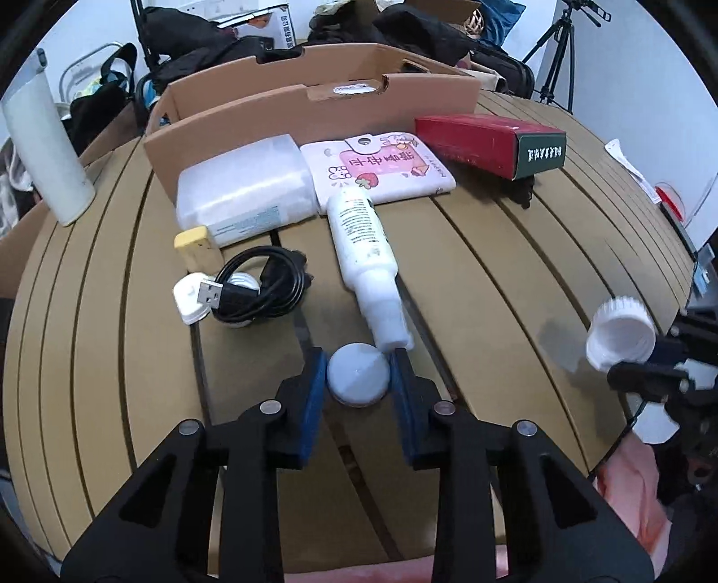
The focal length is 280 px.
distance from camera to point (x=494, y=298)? Roughly 5.9 inches from the viewpoint.
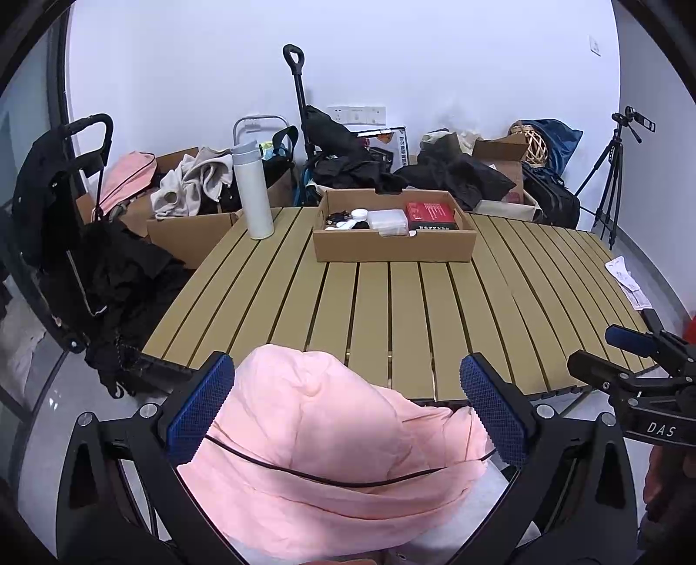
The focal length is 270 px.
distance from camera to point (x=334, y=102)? Roughly 39.5 inches from the viewpoint.
